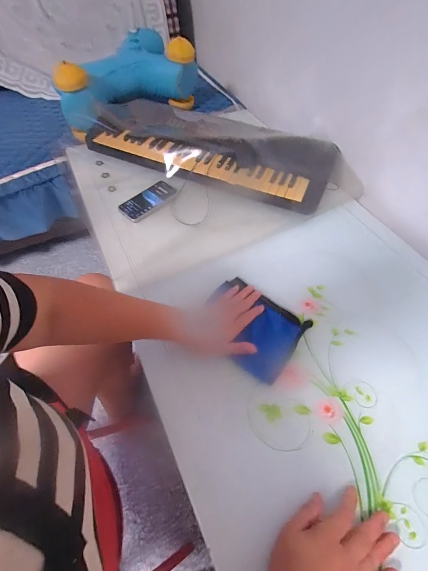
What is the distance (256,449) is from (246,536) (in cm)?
11.0

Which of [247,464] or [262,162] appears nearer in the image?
[247,464]

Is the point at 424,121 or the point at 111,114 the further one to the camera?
the point at 111,114

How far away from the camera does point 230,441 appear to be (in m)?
0.453

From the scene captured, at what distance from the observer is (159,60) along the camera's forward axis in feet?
3.151

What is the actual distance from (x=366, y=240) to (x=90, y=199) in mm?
739

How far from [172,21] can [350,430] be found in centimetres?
183.4

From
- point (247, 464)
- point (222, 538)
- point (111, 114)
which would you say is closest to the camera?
point (222, 538)

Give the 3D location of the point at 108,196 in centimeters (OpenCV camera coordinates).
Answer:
(-30.4, -25.3, 75.1)

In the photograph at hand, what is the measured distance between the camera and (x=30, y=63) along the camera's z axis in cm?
105.4

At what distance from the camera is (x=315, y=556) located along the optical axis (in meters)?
0.332

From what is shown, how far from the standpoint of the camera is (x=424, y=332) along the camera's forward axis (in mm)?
563

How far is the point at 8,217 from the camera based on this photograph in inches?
37.70

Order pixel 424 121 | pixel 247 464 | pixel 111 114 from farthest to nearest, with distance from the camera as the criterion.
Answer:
pixel 111 114, pixel 424 121, pixel 247 464

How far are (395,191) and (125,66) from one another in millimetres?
989

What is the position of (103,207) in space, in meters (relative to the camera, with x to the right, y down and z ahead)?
(-0.299, -0.211, 0.708)

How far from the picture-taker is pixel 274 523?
1.246 feet

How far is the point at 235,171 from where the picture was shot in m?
0.773

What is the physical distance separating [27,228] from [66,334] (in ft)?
2.833

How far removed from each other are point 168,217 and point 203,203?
101mm

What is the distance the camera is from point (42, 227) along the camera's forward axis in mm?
1043

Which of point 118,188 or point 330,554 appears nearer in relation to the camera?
point 330,554

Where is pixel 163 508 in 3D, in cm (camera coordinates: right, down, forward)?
(-14.5, 63.8, 75.4)
